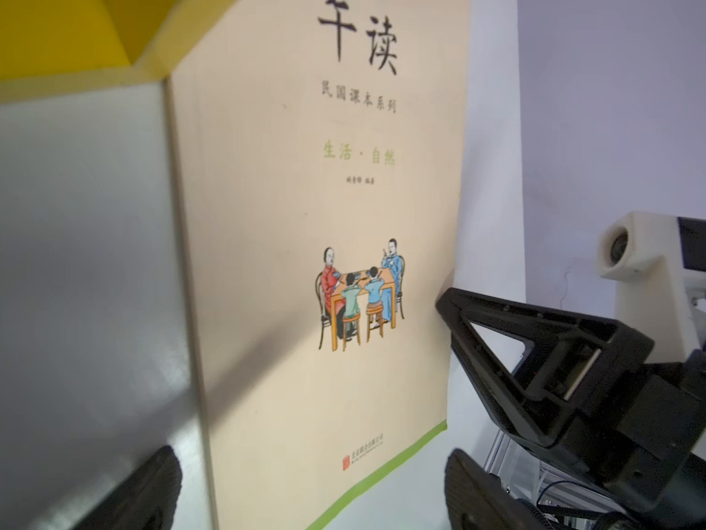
What's the left-right and up-down distance between where the gripper is pointing and the cream book at pixel (316, 101), in centimetres? Digits only. Positive means left and down.
Answer: -0.2, -9.3
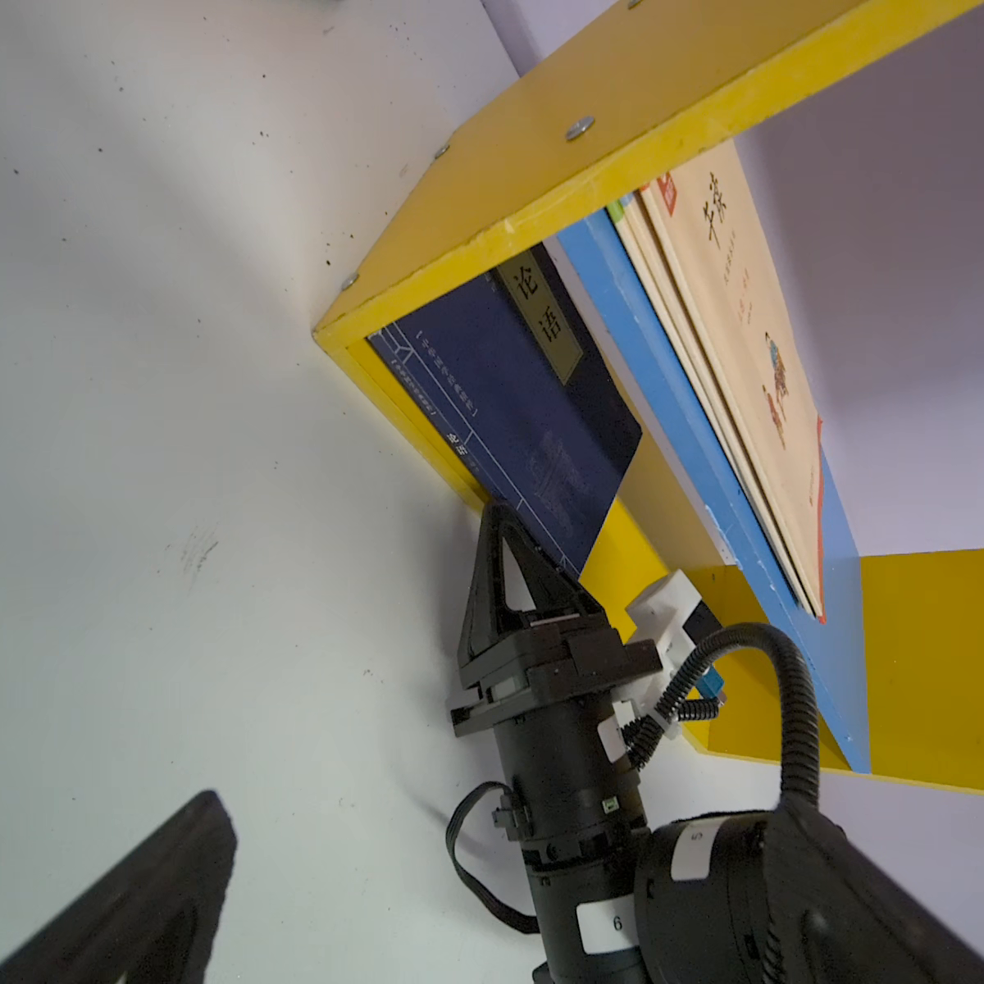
What's the left-right and up-down distance between where the gripper is pointing and the navy book at pixel (497, 360), in centimetres? Digits only. Count left and down as positive.
Answer: 0.1, -1.4
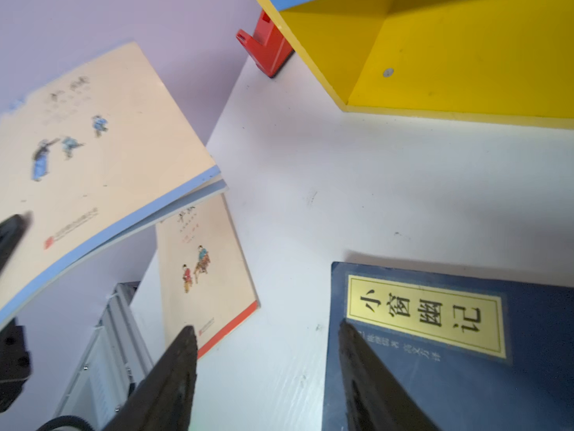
What's the left-right and up-down distance between where the gripper is pointing and the navy book at pixel (504, 355), in centimetres? Digits only. Count left and down as positive.
Answer: -13.5, 5.6
